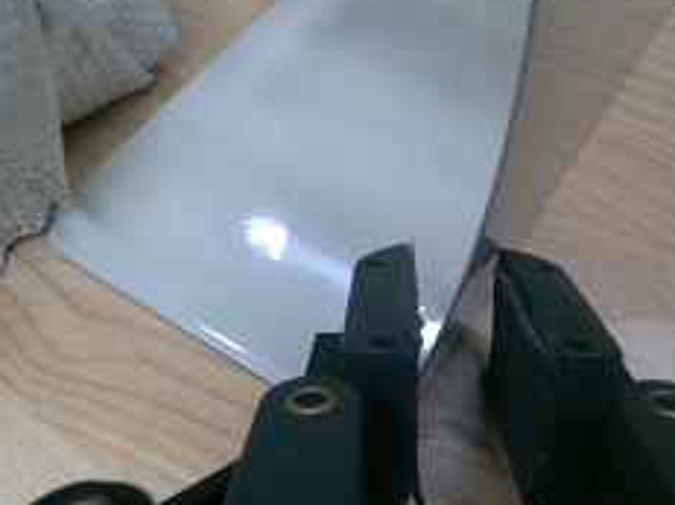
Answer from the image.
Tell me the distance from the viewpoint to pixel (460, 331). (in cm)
11.2 cm
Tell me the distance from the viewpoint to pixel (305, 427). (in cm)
6.1 cm
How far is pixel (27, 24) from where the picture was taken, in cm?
11.5 cm
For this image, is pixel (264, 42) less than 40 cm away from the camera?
Yes
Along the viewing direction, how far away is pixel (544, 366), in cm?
6.7 cm
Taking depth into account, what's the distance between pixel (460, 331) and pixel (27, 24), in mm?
91 mm
